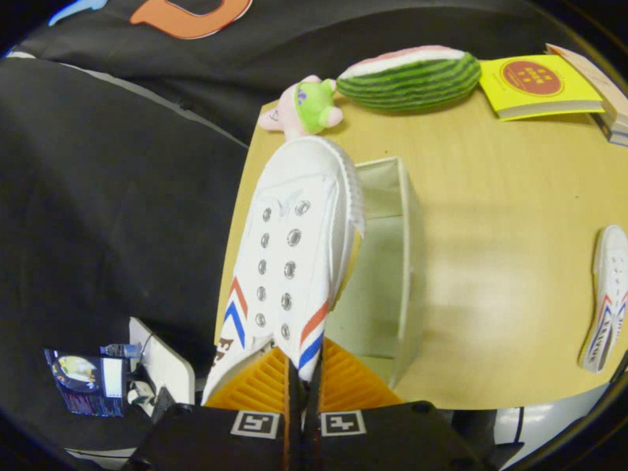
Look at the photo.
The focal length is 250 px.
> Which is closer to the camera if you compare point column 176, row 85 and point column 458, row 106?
Point column 458, row 106
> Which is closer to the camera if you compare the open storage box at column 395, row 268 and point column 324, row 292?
Point column 324, row 292
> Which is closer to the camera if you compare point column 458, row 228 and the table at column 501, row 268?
The table at column 501, row 268
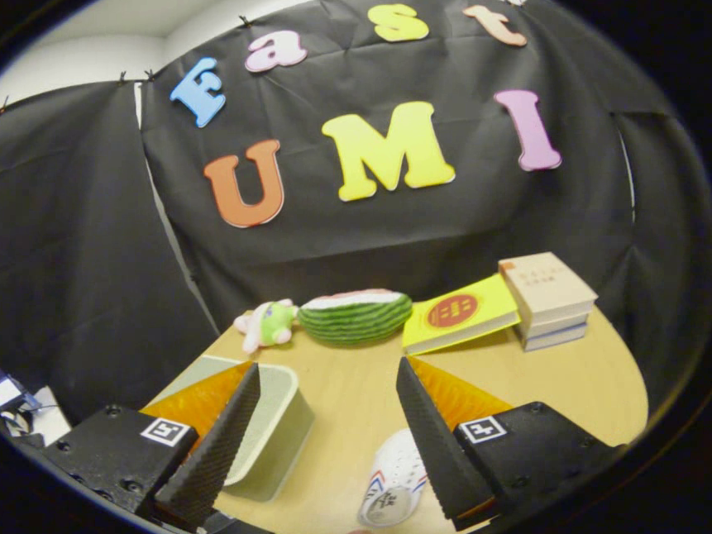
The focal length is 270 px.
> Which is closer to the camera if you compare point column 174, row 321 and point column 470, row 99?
Point column 470, row 99
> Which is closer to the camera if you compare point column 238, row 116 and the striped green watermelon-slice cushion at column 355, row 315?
The striped green watermelon-slice cushion at column 355, row 315
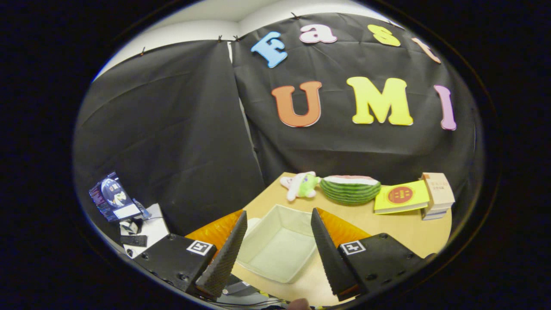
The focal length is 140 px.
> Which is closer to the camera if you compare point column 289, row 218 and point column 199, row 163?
Point column 289, row 218
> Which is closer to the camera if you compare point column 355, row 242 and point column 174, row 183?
Point column 355, row 242
